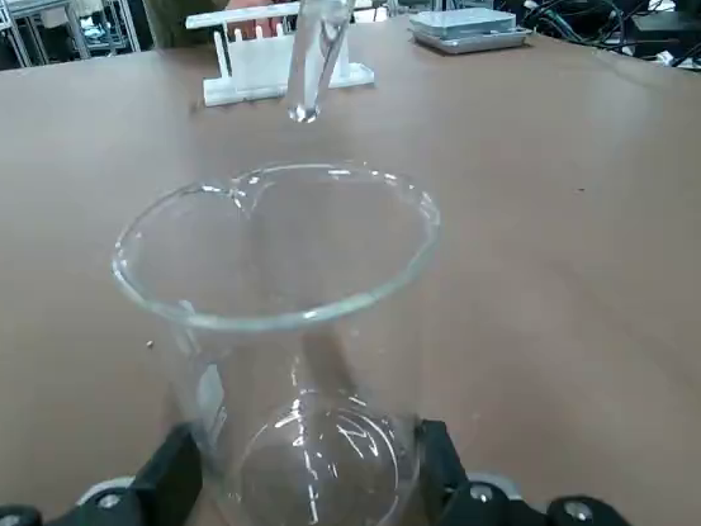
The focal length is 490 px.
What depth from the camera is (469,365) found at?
8.18 inches

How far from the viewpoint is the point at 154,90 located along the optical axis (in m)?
0.70

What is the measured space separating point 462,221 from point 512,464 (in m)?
0.17

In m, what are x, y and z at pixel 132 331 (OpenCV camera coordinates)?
(-0.109, 0.034, 0.243)

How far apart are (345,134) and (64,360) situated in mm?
324

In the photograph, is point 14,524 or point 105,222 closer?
point 14,524

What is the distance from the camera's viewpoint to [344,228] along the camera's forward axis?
198 mm

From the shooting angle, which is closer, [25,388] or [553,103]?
[25,388]

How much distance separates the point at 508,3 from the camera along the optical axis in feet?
3.12

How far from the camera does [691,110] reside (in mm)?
458

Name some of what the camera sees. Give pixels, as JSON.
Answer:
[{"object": "beaker", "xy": [282, 350]}]

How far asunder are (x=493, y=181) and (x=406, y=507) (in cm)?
25.8

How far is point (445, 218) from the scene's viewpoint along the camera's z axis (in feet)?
1.04

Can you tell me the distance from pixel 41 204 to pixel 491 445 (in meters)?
0.38

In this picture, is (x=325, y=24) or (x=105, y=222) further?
(x=105, y=222)

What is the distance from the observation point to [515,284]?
25.3cm

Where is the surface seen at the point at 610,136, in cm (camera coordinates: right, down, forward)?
(22.0, -10.8, 41.8)

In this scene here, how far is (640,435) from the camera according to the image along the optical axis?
173 mm
